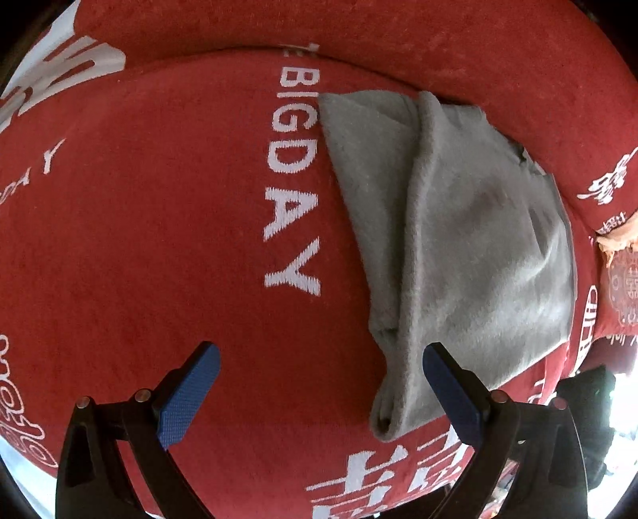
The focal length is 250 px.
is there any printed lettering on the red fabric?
Yes, white lettering
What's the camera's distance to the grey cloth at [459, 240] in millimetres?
181
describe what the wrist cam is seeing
A grey cloth lies folded on red fabric printed with white lettering, with two dark gripper fingers open in the foreground.
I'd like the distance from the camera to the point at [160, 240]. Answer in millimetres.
137
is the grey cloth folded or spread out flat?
Folded over
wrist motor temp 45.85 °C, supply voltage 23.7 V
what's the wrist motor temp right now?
45.85 °C
